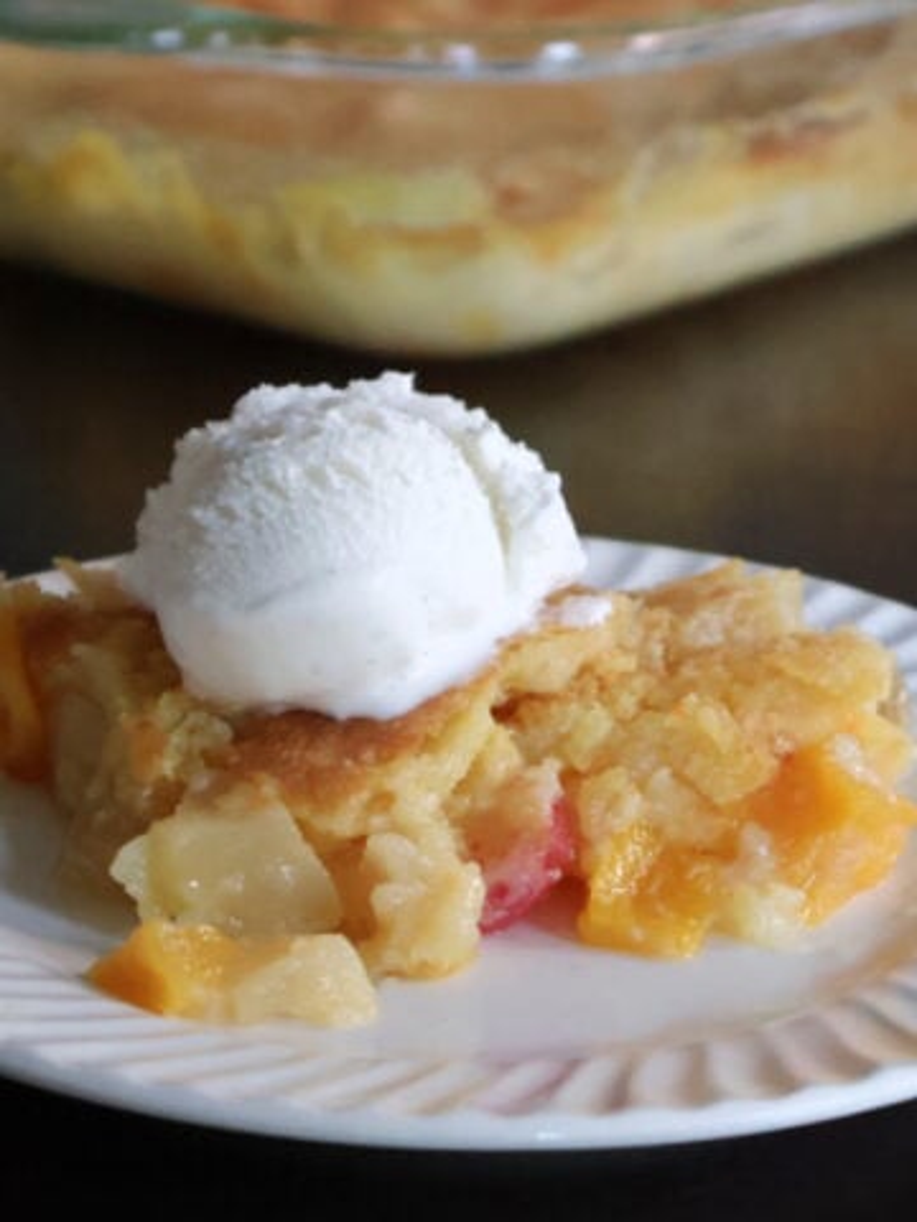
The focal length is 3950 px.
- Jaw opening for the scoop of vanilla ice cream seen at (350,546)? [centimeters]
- approx. 5.5cm
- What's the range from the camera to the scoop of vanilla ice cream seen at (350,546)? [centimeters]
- approx. 48.2cm
